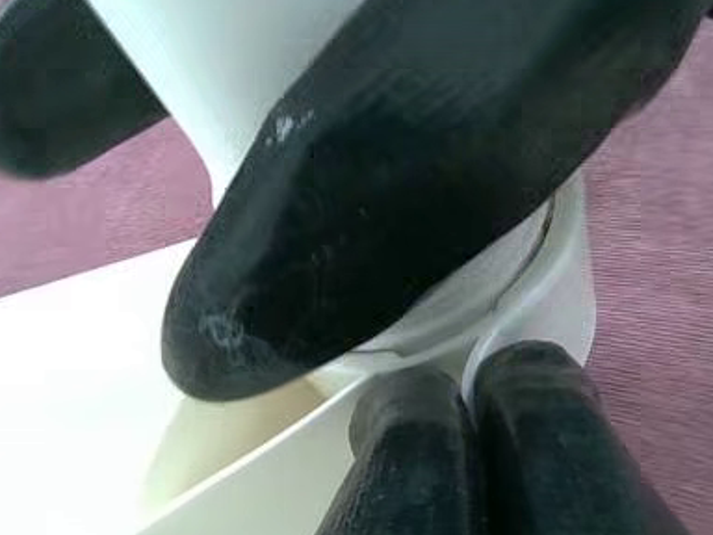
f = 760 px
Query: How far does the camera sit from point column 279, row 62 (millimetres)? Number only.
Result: 76
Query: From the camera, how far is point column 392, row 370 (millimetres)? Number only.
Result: 96
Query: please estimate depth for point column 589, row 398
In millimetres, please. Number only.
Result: 77
